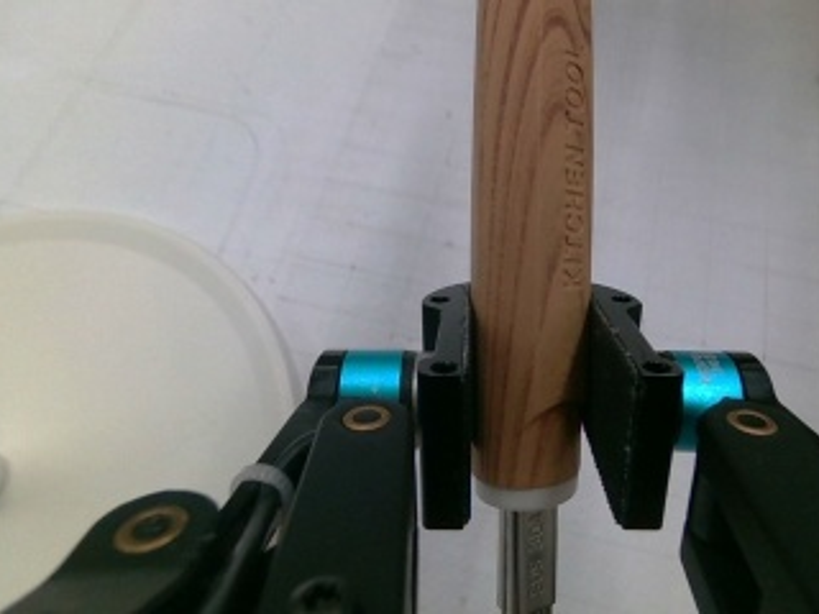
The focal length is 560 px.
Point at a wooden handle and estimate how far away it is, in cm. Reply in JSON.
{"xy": [531, 98], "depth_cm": 8.0}
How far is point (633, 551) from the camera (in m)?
0.189
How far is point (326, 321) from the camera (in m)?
0.220
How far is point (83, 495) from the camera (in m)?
0.180
